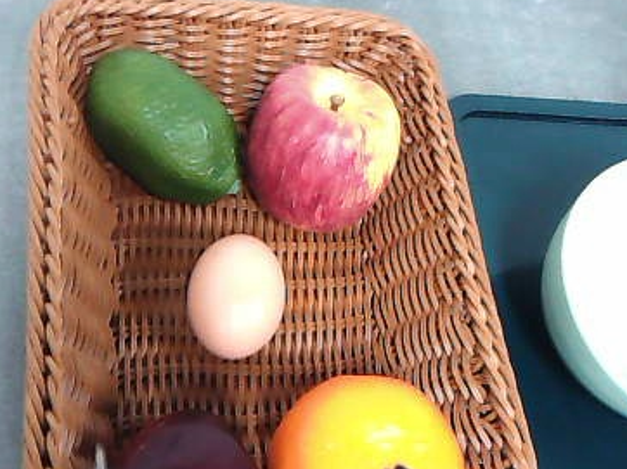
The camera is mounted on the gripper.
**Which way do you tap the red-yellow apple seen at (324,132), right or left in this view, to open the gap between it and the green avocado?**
right

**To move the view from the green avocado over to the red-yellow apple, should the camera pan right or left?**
right

